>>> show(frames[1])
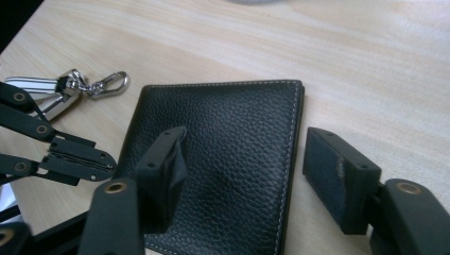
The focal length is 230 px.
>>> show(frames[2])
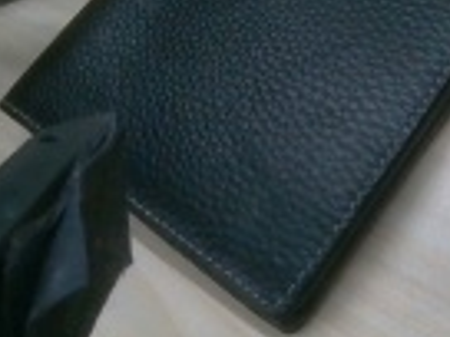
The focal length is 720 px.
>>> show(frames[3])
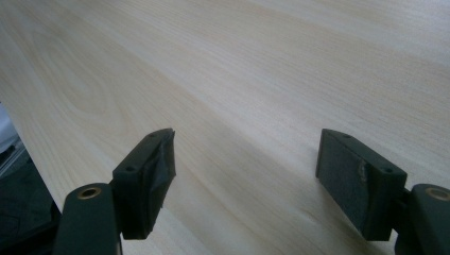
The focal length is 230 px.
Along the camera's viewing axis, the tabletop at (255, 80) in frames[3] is 14.2cm out.
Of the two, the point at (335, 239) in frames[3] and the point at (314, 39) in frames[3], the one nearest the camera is the point at (335, 239) in frames[3].
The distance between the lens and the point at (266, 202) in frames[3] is 11.3cm.
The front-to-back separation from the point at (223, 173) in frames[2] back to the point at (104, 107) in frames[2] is 3.0cm.
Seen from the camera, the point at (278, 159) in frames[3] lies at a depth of 12.0cm.
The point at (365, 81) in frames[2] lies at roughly 15.6cm from the camera.
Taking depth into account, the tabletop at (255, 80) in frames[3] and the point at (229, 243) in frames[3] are 9.3cm apart.
